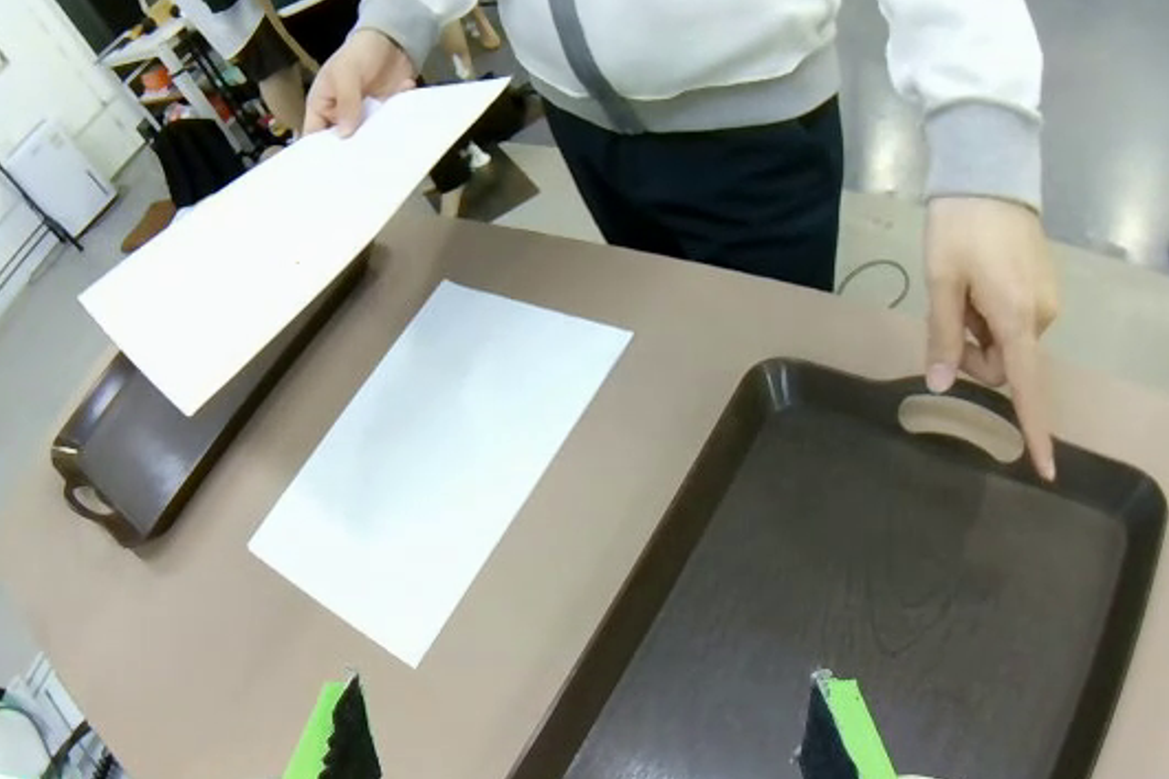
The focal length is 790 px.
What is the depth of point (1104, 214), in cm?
156.1
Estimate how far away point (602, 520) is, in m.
0.529
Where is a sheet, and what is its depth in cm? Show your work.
Pixel: (428, 467)
Endpoints: (330, 609), (531, 307)
Size in pixels = sqrt((531 - 330)**2 + (609 - 307)**2) = 363 px
Actual size ~ 29.3 cm
Distance from the camera = focal length * actual size / size in pixels = 790 * 29.3 / 363 = 63.8 cm
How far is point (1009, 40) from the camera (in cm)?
37.0
